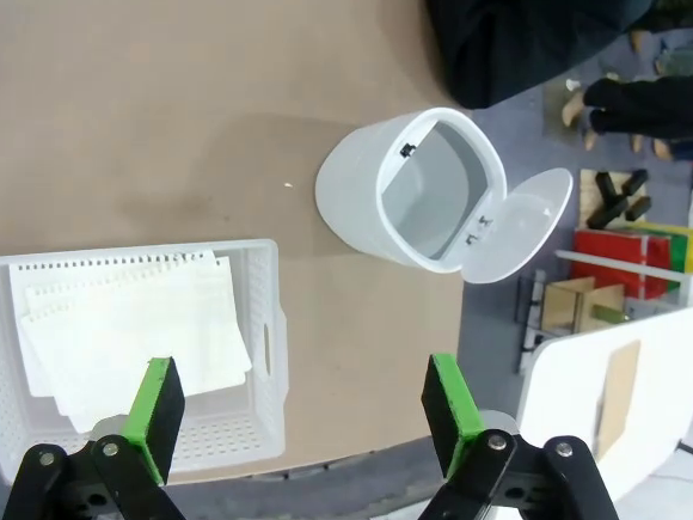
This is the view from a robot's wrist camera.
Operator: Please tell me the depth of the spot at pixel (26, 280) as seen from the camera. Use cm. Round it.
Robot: 34 centimetres from the camera.
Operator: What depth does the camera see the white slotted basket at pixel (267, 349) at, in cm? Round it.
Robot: 40 centimetres or so.
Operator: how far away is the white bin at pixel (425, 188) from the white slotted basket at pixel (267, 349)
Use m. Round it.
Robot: Looks like 0.25 metres.
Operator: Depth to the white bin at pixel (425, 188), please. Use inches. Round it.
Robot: It's about 19 inches away.
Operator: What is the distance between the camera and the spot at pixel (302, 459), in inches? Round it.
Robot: The spot at pixel (302, 459) sits about 20 inches away.
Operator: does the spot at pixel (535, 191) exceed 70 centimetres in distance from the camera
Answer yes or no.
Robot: no
